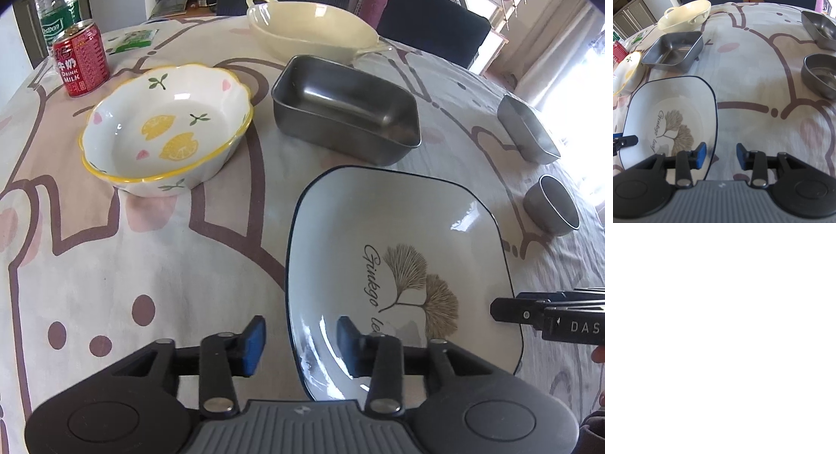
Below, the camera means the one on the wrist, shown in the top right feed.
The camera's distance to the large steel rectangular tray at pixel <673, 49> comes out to 12.1 in.
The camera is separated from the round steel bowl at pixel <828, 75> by 7.9 in.
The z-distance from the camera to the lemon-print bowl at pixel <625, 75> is 12.2 in.
